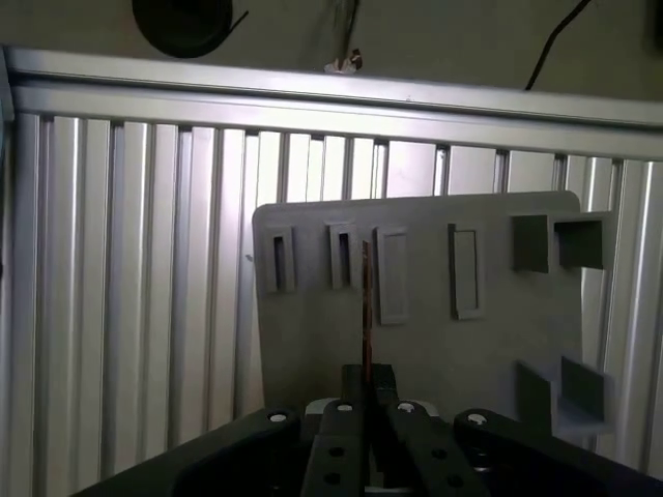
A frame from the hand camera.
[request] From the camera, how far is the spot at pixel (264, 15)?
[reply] about 1035 mm
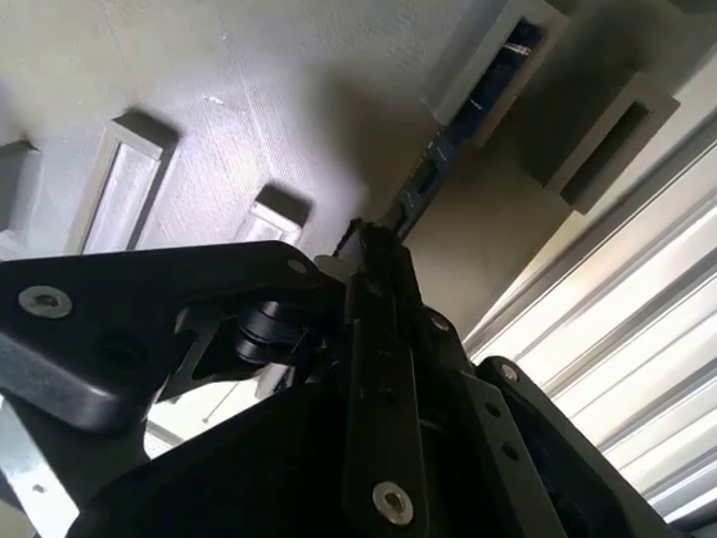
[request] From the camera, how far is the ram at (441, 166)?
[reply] about 150 mm
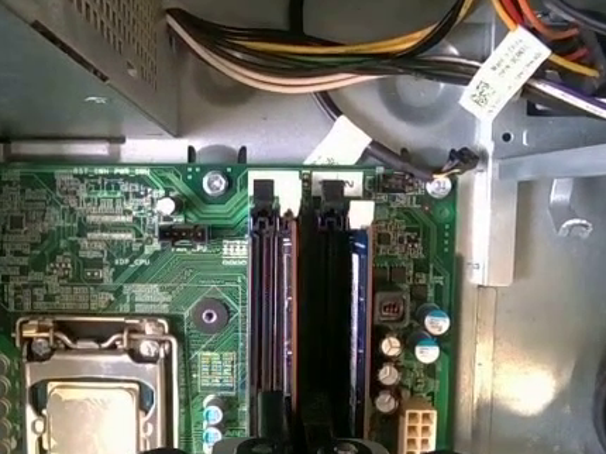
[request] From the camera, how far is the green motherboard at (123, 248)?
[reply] about 178 mm
